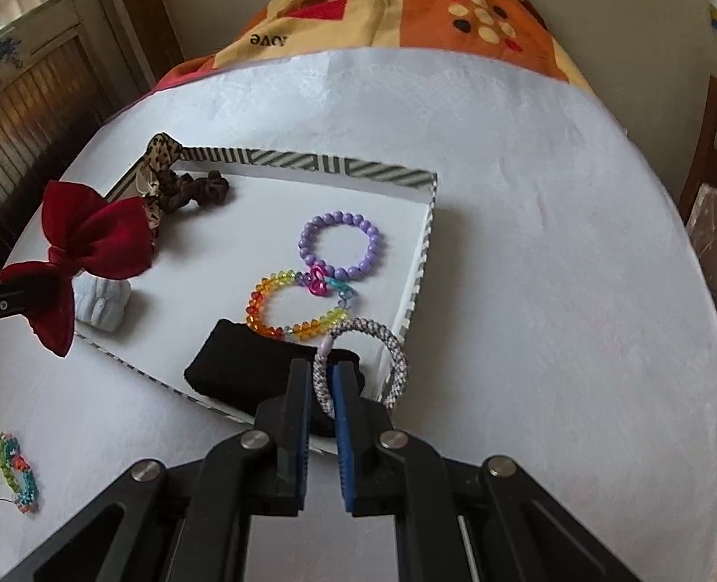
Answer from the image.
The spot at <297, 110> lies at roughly 35.1 centimetres from the camera.
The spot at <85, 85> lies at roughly 45.3 centimetres from the camera.
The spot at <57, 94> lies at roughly 39.2 centimetres from the camera.
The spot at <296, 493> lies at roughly 6.8 centimetres from the camera.
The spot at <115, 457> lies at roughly 19.1 centimetres from the camera.
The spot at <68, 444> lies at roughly 19.1 centimetres from the camera.
